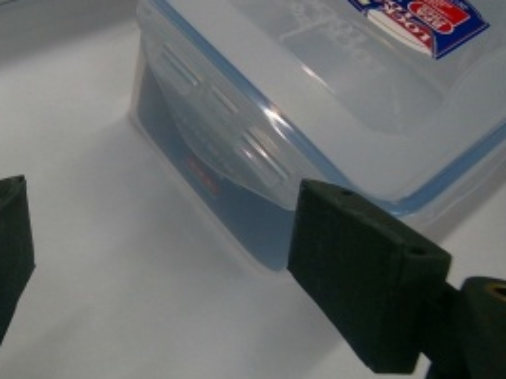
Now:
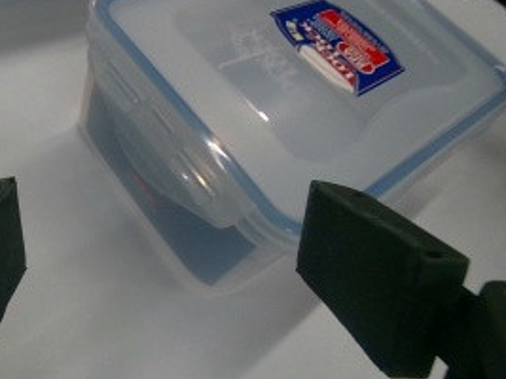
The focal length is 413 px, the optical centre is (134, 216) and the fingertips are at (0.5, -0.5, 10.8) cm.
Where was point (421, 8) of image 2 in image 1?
out of view
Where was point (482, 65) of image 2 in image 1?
out of view
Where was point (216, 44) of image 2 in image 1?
[275, 16]
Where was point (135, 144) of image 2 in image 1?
[194, 129]
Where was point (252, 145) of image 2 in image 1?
[324, 121]
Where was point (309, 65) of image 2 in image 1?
[379, 30]
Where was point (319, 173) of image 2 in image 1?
[398, 147]
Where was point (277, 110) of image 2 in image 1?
[348, 82]
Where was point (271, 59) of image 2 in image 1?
[337, 27]
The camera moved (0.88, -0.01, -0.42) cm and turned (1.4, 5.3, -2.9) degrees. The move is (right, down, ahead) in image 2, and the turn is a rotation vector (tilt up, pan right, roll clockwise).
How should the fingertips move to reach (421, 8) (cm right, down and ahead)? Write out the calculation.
In image 1: out of view, so can't triangulate
Estimated depth ≈ 21.3 cm
Right of the camera ≈ 15.0 cm
Down from the camera ≈ -10.9 cm
From the fingertips = (right, down, depth) - fingertips = (15.0, -10.9, 21.3) - (0.5, -0.5, 10.8) = (14.5, -10.4, 10.5) cm
If I closed now, would that point be between the fingertips? no
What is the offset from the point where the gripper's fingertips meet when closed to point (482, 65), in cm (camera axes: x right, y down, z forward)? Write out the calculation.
In image 1: out of view, so can't triangulate
Estimated depth ≈ 20.4 cm
Right of the camera ≈ 17.4 cm
Down from the camera ≈ -7.6 cm
From the fingertips = (right, down, depth) - fingertips = (17.4, -7.6, 20.4) - (0.5, -0.5, 10.8) = (16.9, -7.1, 9.6) cm
If I closed now, would that point be between the fingertips? no
